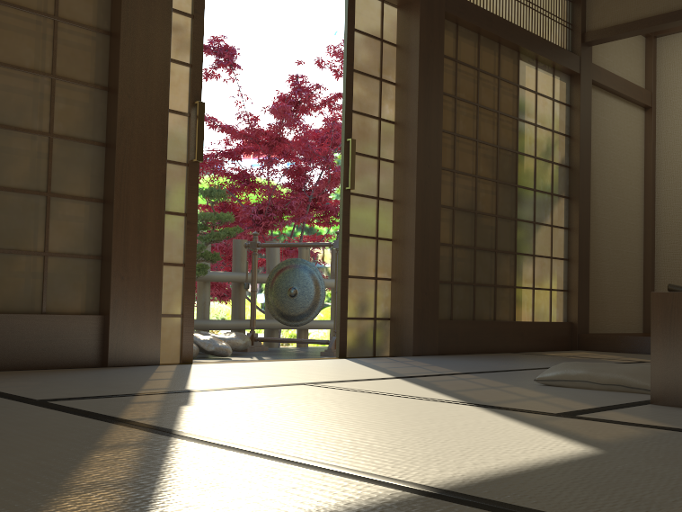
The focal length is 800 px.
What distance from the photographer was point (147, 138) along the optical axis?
359cm

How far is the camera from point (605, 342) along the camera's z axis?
6.17 m

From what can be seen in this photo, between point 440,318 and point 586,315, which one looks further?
point 586,315

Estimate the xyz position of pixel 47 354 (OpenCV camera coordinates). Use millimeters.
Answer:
(-1209, 403, 3273)

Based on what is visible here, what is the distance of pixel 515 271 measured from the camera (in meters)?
5.86

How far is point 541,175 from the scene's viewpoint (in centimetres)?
617

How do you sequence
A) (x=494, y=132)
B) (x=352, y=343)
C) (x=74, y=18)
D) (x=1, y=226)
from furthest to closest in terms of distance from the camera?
(x=494, y=132) → (x=352, y=343) → (x=74, y=18) → (x=1, y=226)

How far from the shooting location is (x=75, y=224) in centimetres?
343

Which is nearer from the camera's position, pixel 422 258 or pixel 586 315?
pixel 422 258

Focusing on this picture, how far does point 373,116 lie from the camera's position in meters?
4.96

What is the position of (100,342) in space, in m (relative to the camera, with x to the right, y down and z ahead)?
(-1.04, 0.37, 3.44)

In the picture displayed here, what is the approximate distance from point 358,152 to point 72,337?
218cm

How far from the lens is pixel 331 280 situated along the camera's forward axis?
8152 mm

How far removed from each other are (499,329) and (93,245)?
311 cm

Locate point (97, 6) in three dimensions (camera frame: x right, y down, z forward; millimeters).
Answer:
(-1073, -1096, 3541)

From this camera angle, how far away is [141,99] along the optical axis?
358 centimetres

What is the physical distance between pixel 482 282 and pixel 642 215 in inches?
103

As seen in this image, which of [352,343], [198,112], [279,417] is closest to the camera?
[279,417]

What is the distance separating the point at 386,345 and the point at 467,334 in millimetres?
662

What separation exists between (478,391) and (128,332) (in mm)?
1604

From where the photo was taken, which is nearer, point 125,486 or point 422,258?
point 125,486

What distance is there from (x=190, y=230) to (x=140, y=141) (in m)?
0.57

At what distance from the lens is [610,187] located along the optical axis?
6.94 meters
